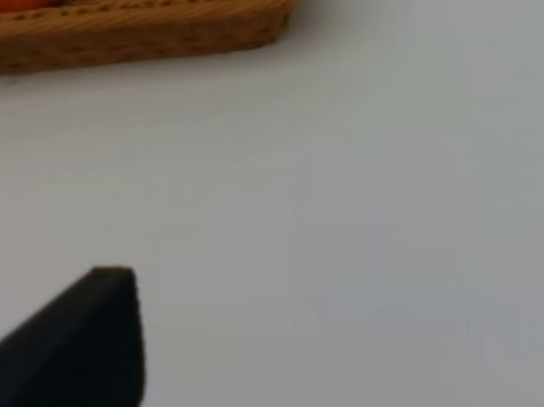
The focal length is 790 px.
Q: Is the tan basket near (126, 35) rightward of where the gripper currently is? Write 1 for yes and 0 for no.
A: 0
